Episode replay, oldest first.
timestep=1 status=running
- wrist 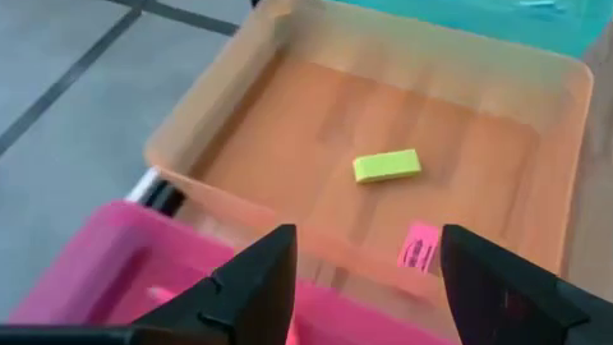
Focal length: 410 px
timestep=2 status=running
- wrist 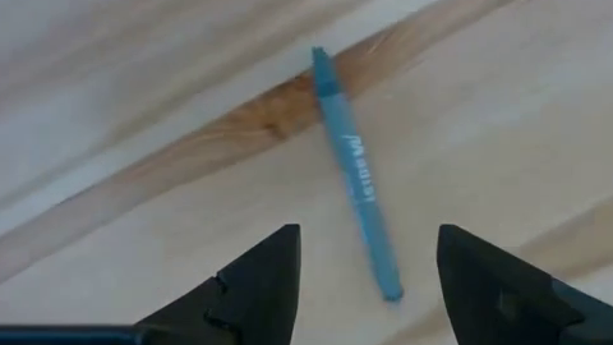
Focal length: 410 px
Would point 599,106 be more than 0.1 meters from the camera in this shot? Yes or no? yes
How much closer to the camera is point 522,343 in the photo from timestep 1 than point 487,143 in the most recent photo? 0.069 meters
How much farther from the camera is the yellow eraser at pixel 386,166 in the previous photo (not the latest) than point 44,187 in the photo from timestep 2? 0.179 meters
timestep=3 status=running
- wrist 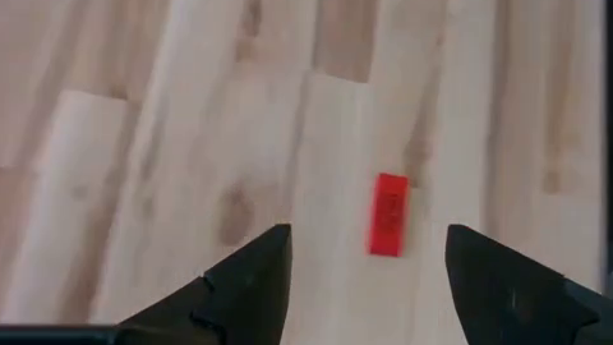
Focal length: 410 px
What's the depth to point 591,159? 0.278 meters
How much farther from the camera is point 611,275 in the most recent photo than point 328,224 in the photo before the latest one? 0.117 meters
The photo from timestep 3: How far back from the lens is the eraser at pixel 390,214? 0.254 meters
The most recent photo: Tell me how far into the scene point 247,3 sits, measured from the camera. 0.269 meters
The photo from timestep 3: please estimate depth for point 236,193 0.246 meters
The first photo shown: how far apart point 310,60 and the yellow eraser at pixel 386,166 0.135 meters
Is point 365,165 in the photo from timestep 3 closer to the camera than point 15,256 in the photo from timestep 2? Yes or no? no
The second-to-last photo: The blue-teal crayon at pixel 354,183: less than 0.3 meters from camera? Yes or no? yes
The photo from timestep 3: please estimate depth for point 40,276 0.227 meters
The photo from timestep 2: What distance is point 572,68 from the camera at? 0.130 meters
